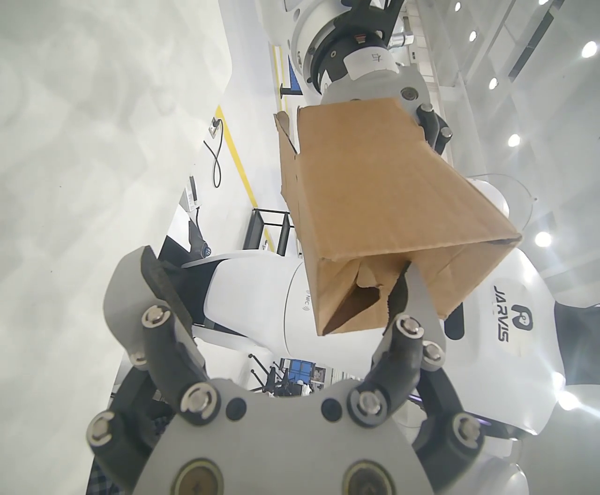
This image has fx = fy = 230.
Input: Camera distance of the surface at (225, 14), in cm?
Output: Roughly 142.5 centimetres.
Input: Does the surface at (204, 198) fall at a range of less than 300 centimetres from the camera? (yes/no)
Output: Yes.
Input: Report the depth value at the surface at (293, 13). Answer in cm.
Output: Roughly 16.4 centimetres.
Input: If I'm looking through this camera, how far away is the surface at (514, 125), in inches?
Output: Roughly 133.1 inches.
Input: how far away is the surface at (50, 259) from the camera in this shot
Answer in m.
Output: Roughly 0.194 metres.
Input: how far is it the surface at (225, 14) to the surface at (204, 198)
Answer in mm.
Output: Roughly 1273 millimetres.
